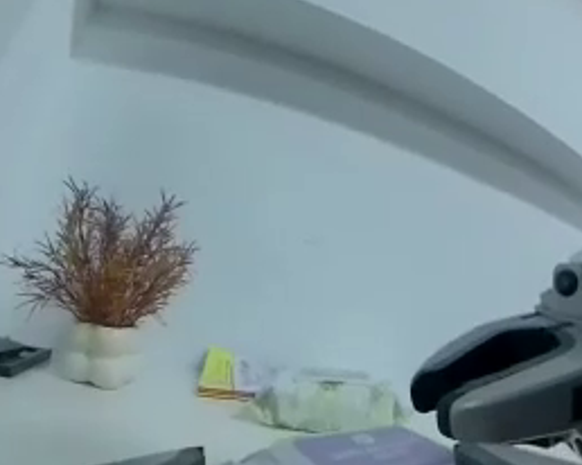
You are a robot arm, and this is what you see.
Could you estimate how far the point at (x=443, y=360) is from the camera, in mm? Approximately 179 millimetres
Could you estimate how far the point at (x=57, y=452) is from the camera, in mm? Approximately 216 millimetres
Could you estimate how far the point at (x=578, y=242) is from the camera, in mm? Approximately 1002 millimetres
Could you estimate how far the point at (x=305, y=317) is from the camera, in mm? Approximately 689 millimetres
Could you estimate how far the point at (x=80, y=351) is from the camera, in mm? Approximately 403 millimetres
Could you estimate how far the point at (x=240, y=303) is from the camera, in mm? Approximately 660 millimetres
